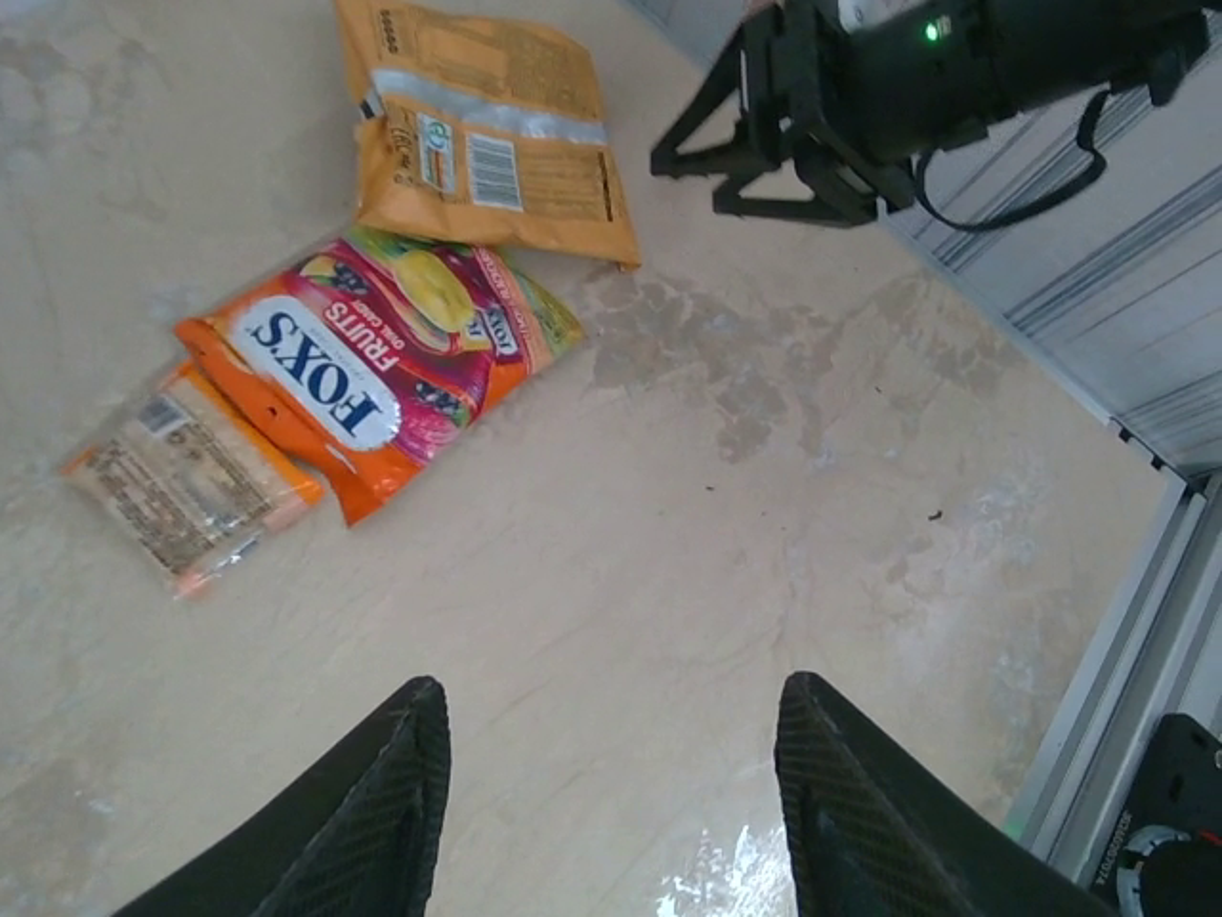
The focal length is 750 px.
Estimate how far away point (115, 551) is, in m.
0.338
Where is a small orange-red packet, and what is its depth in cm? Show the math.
Pixel: (188, 476)
Opposite edges: (132, 538), (250, 426)
Apparent size = sqrt((250 - 132)**2 + (538 - 426)**2) = 163 px
Real size ~ 6.9 cm
Depth = focal length * real size / apparent size = 750 * 6.9 / 163 = 31.7 cm
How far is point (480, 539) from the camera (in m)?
0.379
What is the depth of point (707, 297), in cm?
46.4
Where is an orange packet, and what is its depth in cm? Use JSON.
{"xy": [487, 132], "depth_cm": 41.5}
